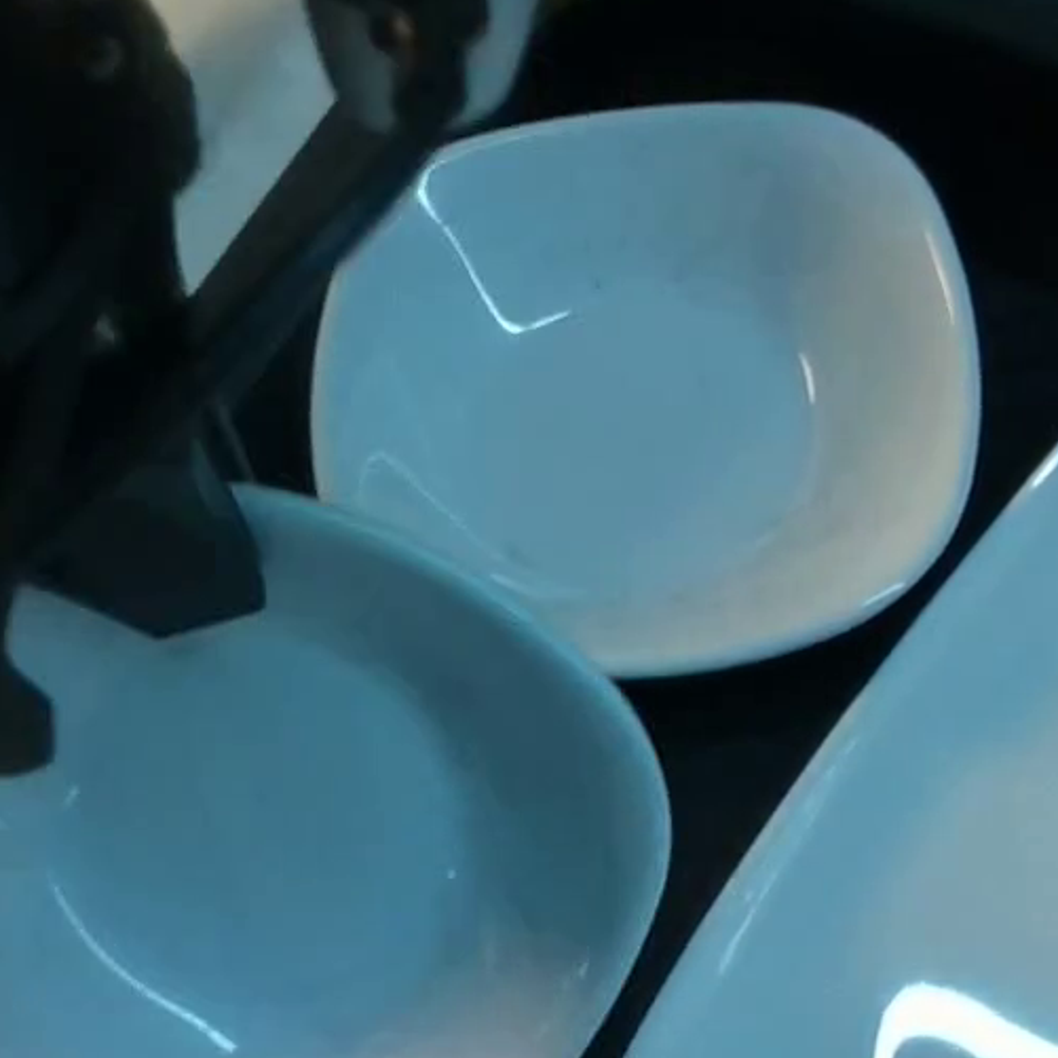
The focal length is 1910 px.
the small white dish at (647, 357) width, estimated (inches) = 5.2
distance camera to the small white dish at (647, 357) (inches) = 16.0
